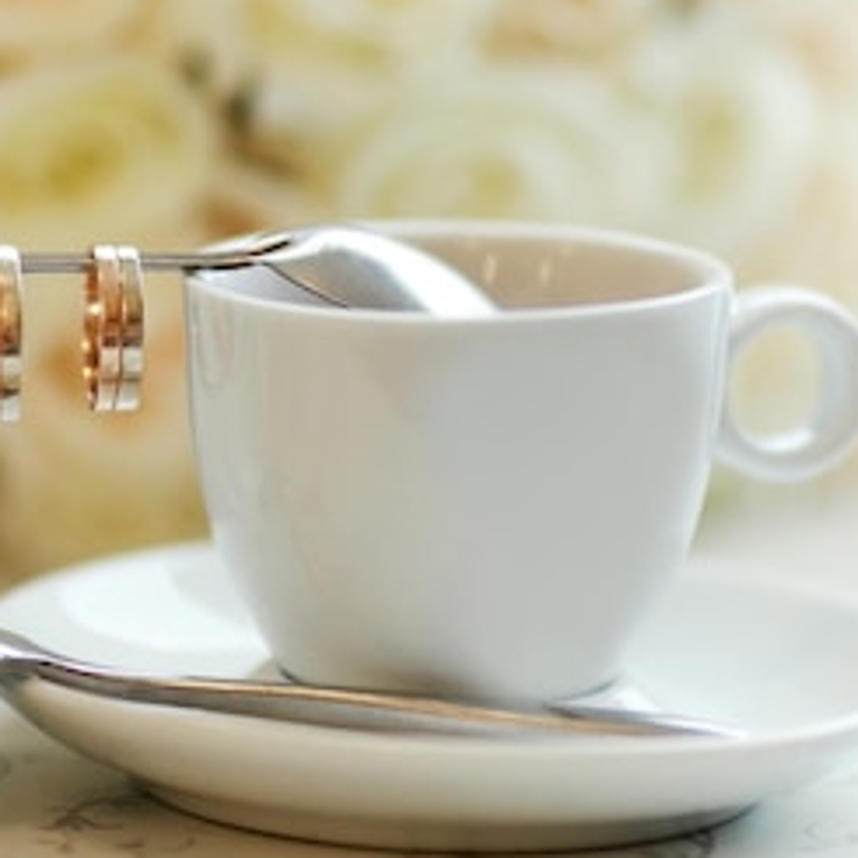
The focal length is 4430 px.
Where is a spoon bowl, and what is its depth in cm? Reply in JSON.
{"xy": [372, 271], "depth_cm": 56.6}
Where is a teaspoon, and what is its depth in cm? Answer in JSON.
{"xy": [260, 698], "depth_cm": 54.9}
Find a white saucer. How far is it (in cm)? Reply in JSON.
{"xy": [478, 779], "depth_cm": 52.6}
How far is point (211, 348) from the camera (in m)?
0.559
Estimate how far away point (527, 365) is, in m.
0.536
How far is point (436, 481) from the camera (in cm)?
54.2
